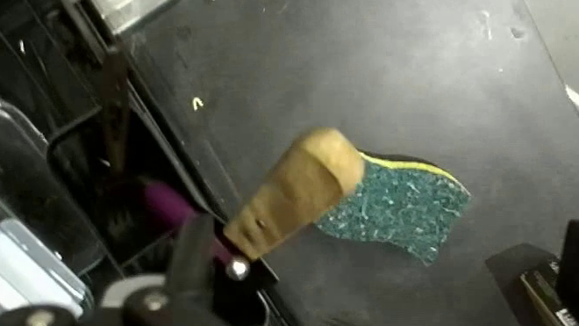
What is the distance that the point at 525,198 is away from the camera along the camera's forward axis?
52.4cm

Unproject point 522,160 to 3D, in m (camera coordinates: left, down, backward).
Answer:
(-0.183, -0.002, -0.512)

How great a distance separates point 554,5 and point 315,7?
42.48 inches

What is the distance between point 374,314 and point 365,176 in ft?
0.474

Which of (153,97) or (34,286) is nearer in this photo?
(34,286)

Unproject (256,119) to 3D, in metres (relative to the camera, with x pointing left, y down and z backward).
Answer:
(0.025, -0.034, -0.493)

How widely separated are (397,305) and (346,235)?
9.9 centimetres

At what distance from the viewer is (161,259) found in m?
0.352

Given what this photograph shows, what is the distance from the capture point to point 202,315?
111 millimetres

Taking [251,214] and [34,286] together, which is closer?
[251,214]

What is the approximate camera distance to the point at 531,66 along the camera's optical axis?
48.6cm

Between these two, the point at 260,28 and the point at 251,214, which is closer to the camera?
the point at 251,214

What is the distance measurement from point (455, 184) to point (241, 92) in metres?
0.177

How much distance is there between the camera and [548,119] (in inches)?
19.72

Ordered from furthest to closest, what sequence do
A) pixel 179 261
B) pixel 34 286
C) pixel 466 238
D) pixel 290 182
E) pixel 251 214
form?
1. pixel 466 238
2. pixel 34 286
3. pixel 251 214
4. pixel 290 182
5. pixel 179 261

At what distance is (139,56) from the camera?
0.475m

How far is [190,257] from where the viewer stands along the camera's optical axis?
0.434ft

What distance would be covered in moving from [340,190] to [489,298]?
0.387 m

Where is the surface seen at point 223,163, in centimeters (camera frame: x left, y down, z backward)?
(5.2, 0.1, -50.4)

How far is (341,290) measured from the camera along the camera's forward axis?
1.805ft

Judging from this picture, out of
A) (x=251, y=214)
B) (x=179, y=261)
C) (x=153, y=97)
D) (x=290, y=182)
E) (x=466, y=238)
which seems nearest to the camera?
(x=179, y=261)

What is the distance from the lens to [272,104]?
48.9cm

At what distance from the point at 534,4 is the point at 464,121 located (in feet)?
3.283
